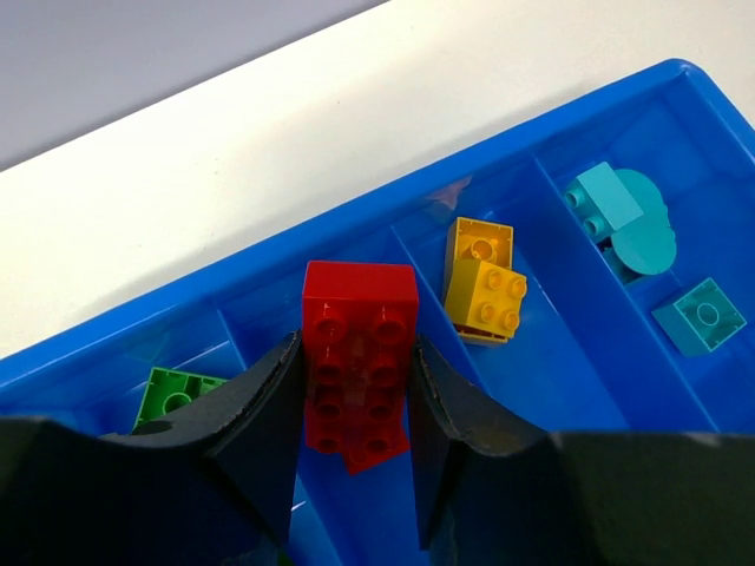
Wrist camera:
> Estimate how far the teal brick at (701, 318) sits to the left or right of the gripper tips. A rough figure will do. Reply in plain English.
Probably 184 millimetres right.
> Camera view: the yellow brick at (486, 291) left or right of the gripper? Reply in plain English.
For the yellow brick at (486, 291), it's right.
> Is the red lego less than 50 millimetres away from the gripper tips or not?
yes
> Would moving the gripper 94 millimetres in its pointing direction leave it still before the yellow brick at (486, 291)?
no
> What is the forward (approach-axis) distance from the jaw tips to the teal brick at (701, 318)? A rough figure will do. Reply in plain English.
67 millimetres more.
